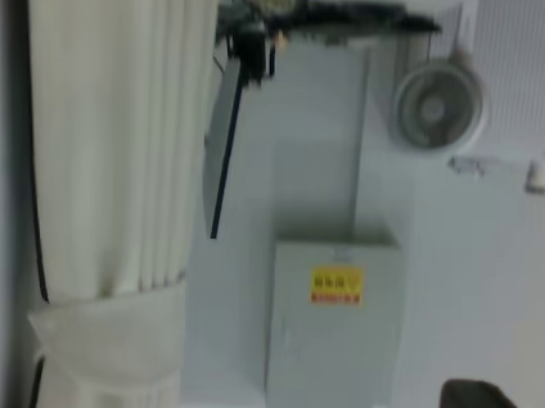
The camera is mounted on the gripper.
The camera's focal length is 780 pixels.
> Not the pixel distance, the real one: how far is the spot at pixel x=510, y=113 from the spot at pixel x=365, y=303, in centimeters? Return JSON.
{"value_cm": 92}
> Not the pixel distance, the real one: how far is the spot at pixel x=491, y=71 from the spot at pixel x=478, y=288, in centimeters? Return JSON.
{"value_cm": 86}
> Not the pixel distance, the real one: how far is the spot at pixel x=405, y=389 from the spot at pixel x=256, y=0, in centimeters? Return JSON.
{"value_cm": 213}
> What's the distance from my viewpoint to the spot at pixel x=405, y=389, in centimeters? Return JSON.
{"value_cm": 329}
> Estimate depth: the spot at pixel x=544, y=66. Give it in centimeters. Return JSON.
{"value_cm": 300}
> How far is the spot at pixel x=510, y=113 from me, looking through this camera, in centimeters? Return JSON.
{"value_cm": 303}
